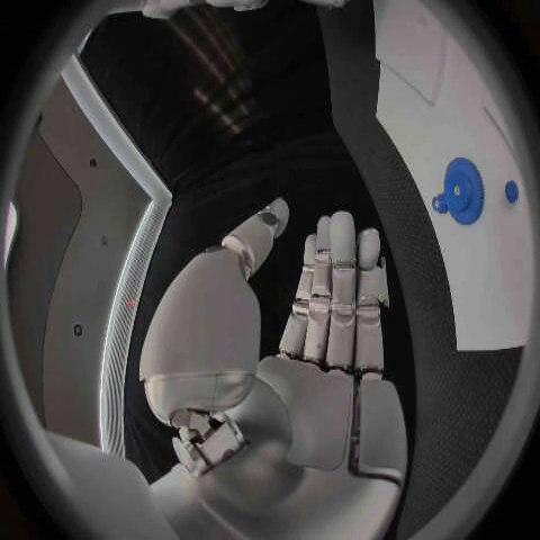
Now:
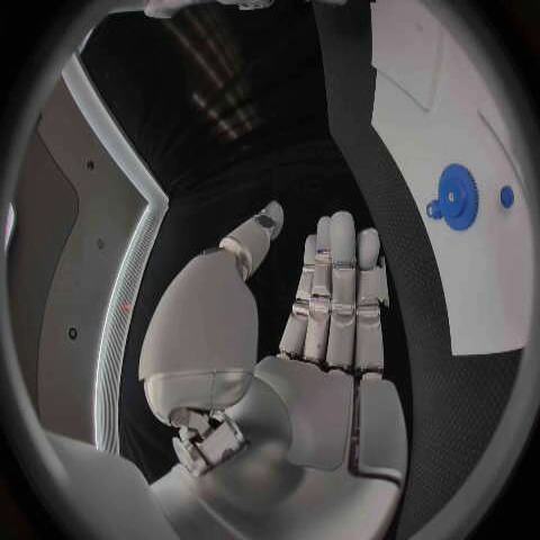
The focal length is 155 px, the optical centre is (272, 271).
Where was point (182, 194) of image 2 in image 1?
[186, 189]
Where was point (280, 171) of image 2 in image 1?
[284, 165]
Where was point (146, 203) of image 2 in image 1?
[150, 199]
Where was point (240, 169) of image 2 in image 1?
[243, 164]
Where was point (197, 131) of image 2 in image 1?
[199, 126]
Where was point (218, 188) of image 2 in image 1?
[222, 183]
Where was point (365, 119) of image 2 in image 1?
[369, 112]
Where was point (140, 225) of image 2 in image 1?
[143, 222]
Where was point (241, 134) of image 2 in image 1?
[244, 128]
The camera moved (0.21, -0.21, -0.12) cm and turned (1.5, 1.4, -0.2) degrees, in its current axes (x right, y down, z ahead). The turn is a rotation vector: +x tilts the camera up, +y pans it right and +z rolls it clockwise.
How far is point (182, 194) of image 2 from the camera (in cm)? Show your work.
Same point in image 1: (186, 189)
Lens distortion: too large to triangulate
Depth by eye ~ 144.3 cm
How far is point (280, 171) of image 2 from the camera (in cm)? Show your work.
Same point in image 1: (284, 165)
Lens distortion: too large to triangulate
Depth by eye ~ 108.3 cm
